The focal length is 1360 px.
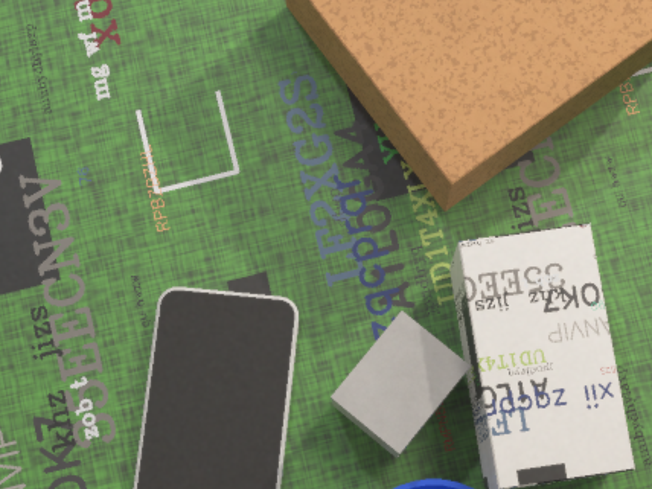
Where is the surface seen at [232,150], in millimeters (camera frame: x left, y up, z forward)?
(52, 53, 763)

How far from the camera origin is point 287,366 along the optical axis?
730 millimetres

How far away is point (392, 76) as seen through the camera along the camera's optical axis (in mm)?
702

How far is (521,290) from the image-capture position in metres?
0.668

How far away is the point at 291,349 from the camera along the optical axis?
73.2 centimetres

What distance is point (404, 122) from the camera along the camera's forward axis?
697mm

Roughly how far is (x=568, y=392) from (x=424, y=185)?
0.512 ft

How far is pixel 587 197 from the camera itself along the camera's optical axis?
752mm

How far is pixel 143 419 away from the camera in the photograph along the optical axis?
72.8cm

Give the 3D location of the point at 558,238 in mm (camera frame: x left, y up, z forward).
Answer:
(-115, 3, 672)

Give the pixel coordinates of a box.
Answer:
(485,14)

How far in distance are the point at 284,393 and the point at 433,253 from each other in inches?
4.42

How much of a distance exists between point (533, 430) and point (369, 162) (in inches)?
7.38

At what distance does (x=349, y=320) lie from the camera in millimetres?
742

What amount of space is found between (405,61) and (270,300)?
0.148 meters
